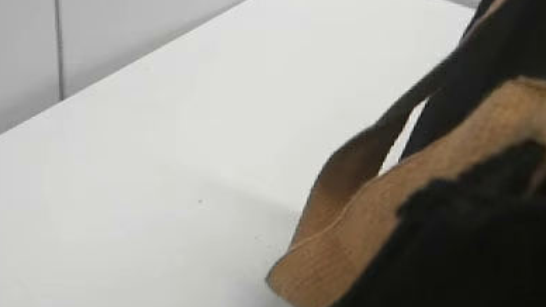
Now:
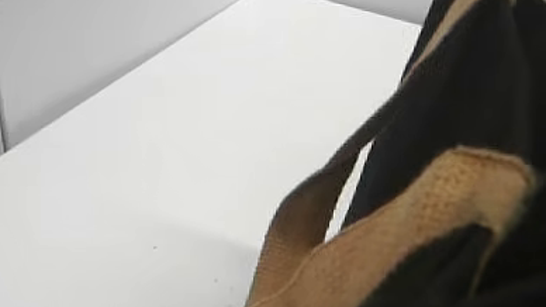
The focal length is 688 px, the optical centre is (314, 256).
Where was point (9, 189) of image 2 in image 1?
[62, 135]
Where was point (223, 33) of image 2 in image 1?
[277, 2]
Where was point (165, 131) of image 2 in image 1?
[214, 92]
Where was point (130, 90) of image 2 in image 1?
[183, 51]
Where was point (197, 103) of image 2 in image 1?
[248, 68]
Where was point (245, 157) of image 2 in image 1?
[291, 123]
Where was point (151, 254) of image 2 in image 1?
[193, 207]
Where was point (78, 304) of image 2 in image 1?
[120, 248]
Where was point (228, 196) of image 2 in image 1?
[272, 159]
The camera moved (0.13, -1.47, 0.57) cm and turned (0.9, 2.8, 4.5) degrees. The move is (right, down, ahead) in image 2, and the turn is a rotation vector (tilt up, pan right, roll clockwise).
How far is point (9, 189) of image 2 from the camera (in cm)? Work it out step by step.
Same point in image 1: (62, 135)
Lens distortion: small
Corrected for the turn = (62, 135) rotated by (-0.9, -2.8, -4.5) degrees = (15, 166)
Parallax in y = 166 - 189 = -23 px
Pixels from centre = 166 - 256 = -90 px
Depth = (focal length * move down - pixels from centre * move ahead) / parallax = (688 * (-1.47) - (-90) * 0.57) / (-23) = (-1011.36 - (-51.3)) / (-23) = -960.06 / (-23) = 41.7 cm
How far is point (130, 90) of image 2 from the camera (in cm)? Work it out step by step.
Same point in image 1: (183, 51)
Lens distortion: small
Corrected for the turn = (183, 51) rotated by (-0.9, -2.8, -4.5) degrees = (133, 73)
Parallax in y = 73 - 90 = -17 px
Pixels from centre = 73 - 256 = -183 px
Depth = (focal length * move down - pixels from centre * move ahead) / parallax = (688 * (-1.47) - (-183) * 0.57) / (-17) = (-1011.36 - (-104.31)) / (-17) = -907.05 / (-17) = 53.4 cm
